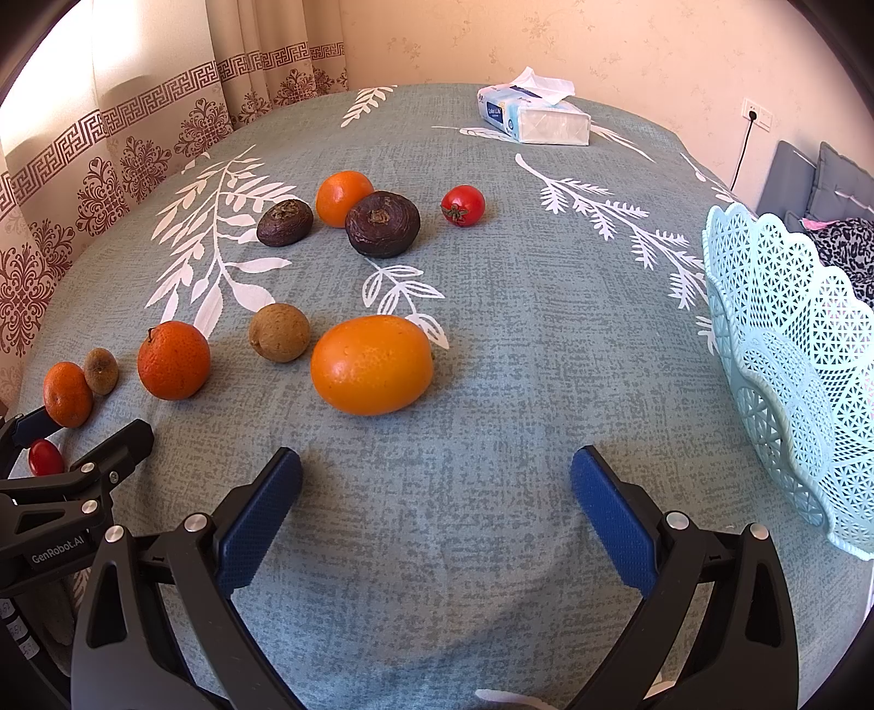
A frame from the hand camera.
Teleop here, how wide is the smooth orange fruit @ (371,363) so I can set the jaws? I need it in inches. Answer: Close to 1.7 inches.
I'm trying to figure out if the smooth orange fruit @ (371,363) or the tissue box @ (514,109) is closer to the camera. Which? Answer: The nearer one is the smooth orange fruit.
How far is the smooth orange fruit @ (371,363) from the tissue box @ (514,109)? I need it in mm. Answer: I'd say 316 millimetres.
